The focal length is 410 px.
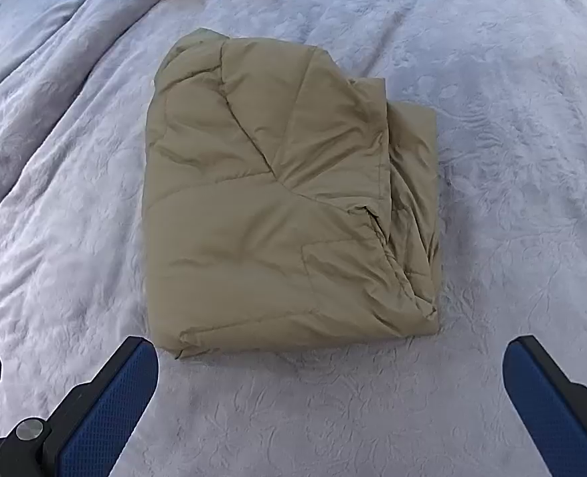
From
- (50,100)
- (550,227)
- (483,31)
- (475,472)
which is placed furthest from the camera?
(50,100)

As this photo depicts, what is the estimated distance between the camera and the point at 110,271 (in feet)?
1.513

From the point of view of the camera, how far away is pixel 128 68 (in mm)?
631

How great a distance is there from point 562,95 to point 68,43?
0.793 m

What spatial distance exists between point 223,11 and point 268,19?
10.3 centimetres

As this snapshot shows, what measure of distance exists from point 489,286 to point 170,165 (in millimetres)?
302

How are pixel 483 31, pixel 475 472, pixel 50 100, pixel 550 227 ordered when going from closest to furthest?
pixel 475 472 → pixel 550 227 → pixel 483 31 → pixel 50 100

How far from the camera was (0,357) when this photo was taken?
0.439 m

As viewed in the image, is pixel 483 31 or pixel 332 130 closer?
pixel 332 130

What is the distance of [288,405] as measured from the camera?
0.315 m

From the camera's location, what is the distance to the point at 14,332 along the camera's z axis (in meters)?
0.451

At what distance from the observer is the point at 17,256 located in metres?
0.502

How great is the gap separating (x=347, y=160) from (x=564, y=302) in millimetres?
225

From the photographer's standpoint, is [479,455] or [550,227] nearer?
[479,455]

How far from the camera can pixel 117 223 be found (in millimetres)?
491

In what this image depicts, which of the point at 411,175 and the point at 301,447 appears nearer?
the point at 301,447

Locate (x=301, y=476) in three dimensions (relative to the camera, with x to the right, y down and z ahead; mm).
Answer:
(3, 187, 287)

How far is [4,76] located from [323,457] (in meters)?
0.902

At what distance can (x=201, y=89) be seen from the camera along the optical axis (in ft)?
1.169

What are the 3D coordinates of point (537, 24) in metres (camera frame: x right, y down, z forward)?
(0.358, -0.319, 0.476)

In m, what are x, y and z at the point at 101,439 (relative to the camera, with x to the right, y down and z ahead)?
(-0.044, 0.045, 0.079)

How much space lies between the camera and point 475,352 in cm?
29.8

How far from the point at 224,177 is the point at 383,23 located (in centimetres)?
37.1
